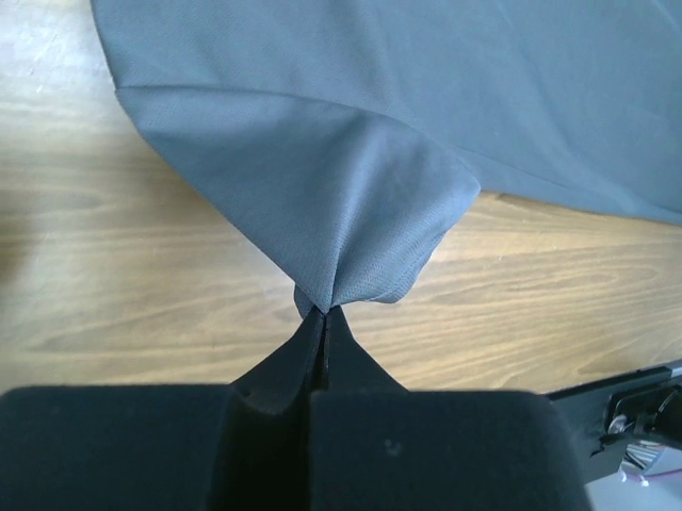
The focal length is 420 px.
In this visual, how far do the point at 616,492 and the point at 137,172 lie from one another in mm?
627

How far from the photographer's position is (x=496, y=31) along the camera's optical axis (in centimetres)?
25.6

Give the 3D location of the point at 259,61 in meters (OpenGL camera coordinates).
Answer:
(-0.041, 0.097, -0.202)

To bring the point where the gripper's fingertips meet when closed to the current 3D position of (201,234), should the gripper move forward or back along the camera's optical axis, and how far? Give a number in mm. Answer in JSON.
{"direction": "forward", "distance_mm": 71}

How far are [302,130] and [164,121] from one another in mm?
58

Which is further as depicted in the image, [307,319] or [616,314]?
[616,314]

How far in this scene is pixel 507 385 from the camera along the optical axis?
0.365 meters

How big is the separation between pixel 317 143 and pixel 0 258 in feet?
0.499

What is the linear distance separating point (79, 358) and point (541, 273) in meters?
0.327

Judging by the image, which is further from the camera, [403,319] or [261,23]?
[403,319]

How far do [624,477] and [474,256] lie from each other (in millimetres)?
422

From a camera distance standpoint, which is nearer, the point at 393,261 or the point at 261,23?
the point at 393,261

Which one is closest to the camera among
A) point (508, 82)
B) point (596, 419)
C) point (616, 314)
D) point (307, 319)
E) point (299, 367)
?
point (299, 367)

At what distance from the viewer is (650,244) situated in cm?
39.3

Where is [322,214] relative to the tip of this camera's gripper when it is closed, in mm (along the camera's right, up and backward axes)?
(-2, 36, -7)

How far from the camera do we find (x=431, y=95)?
24.9cm

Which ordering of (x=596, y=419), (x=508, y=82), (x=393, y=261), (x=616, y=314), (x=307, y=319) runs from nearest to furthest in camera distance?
(x=307, y=319), (x=393, y=261), (x=508, y=82), (x=616, y=314), (x=596, y=419)

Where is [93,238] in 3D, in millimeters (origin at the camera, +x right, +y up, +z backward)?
(-121, 10, -199)

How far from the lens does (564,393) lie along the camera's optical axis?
405 mm

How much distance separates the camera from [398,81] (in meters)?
0.235

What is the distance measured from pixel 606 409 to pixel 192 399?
529mm

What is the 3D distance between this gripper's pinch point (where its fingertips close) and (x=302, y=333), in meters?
0.037

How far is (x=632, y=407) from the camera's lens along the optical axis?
45.3cm

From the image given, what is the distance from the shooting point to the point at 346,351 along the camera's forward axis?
0.098 meters

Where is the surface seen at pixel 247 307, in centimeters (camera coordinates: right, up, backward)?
(-5.6, -2.7, -24.3)

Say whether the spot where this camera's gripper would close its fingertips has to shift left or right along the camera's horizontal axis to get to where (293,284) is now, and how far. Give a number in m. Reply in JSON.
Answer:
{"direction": "left", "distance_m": 0.024}

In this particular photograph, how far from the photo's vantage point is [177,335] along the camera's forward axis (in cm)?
23.0
